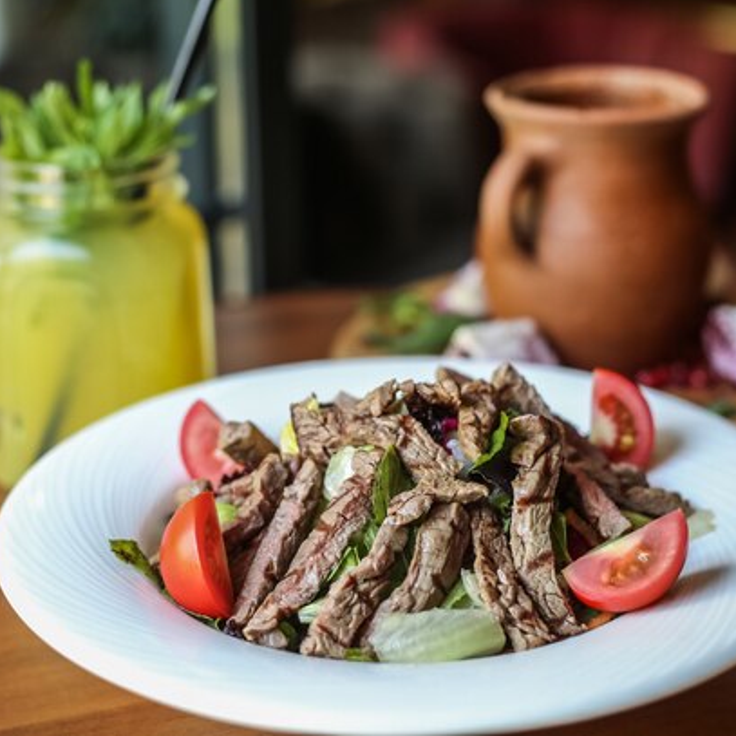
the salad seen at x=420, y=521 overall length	8.0 inches.
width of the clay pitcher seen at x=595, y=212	3.8 inches.
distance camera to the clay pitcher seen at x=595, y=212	35.3 inches.
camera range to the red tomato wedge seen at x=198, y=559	26.9 inches.
